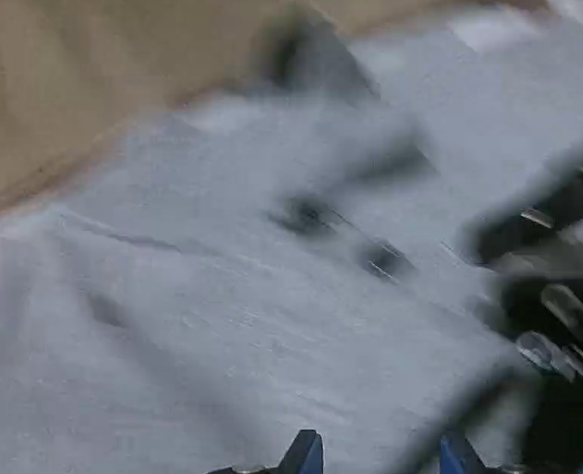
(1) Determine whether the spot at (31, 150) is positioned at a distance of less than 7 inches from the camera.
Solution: No.
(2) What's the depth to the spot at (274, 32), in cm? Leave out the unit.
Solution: 48.7
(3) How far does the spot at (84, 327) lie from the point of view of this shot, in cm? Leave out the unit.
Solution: 25.1
